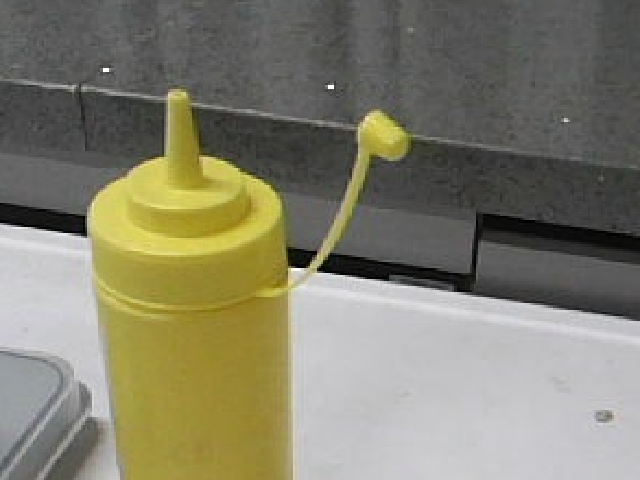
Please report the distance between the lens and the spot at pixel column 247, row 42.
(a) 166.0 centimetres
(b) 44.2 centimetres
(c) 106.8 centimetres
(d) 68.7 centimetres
d
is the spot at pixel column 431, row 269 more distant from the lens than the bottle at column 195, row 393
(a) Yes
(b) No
a
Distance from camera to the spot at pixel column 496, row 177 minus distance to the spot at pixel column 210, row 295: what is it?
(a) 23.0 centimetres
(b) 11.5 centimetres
a
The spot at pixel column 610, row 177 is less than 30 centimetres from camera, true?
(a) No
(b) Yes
a
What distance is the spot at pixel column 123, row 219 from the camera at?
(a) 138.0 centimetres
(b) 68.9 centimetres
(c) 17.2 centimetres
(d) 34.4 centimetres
d
